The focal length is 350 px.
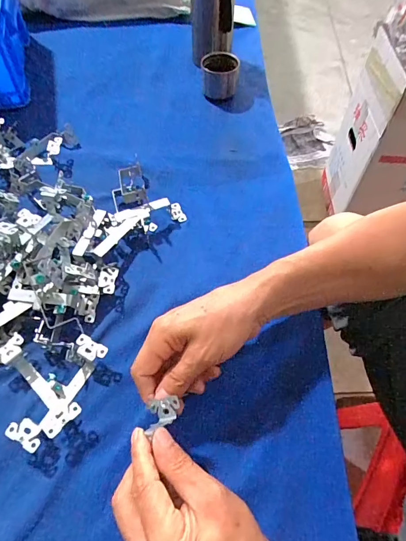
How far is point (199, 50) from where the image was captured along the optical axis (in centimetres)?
62.3

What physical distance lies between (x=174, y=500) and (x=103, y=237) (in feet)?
0.931

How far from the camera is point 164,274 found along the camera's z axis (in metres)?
0.428

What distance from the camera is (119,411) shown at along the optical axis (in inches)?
13.50

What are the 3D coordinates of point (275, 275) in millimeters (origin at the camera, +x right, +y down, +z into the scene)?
(66, 5, 321)

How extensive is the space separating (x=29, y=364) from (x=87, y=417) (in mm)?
84

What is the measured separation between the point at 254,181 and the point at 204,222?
10.5 cm

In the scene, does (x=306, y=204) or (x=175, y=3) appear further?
(x=306, y=204)

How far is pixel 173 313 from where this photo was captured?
0.313 metres

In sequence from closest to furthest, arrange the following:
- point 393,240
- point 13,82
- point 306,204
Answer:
point 393,240
point 13,82
point 306,204

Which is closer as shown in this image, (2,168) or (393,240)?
(393,240)

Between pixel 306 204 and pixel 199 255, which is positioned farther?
pixel 306 204

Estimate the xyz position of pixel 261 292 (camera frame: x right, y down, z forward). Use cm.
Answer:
(5.1, 2.0, 31.1)

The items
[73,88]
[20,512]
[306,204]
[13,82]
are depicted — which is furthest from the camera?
[306,204]

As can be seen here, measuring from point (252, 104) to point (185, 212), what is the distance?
0.260 m

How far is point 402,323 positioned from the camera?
0.437m

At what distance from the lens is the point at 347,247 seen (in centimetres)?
34.6

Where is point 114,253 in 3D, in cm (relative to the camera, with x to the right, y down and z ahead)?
(-10.9, -2.2, 43.5)

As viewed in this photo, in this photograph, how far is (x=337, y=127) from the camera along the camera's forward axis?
163.5 centimetres

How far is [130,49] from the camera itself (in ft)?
2.142

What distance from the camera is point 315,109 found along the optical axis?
192.8 centimetres

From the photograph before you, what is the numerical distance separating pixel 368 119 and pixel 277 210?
0.641 meters

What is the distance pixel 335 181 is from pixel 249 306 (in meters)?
0.999
